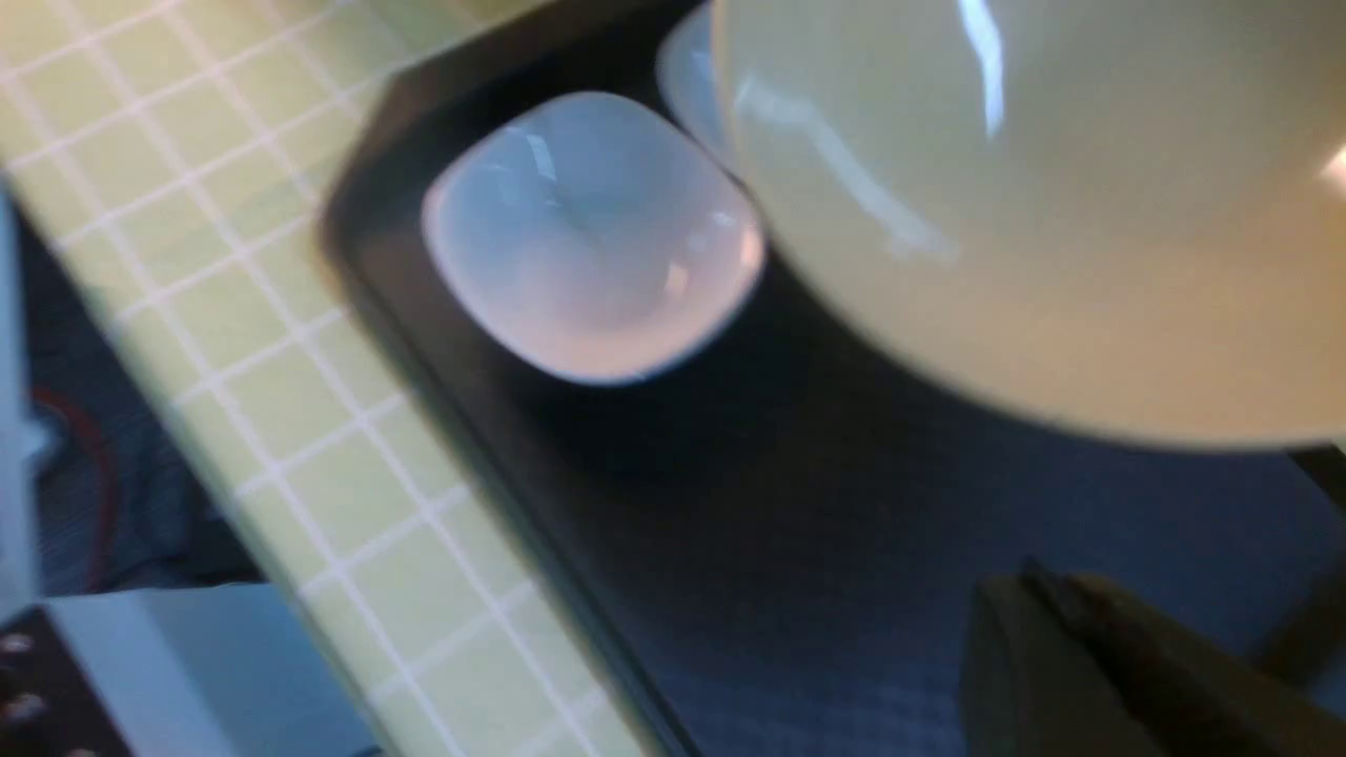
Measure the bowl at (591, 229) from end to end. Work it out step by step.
Real span: about 13.5 cm
Opposite edges: (502, 127), (688, 355)
Span in the image = sqrt((688 - 502)^2 + (355 - 127)^2) = 294 px
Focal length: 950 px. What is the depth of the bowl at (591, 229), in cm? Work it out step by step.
Depth = focal length * real span / span in the image = 950 * 13.5 / 294 = 43.6 cm
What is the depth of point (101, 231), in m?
0.422
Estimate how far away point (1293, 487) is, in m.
0.425
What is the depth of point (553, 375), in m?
0.412
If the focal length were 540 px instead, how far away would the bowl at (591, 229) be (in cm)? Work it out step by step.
Depth = focal length * real span / span in the image = 540 * 13.5 / 294 = 24.8 cm
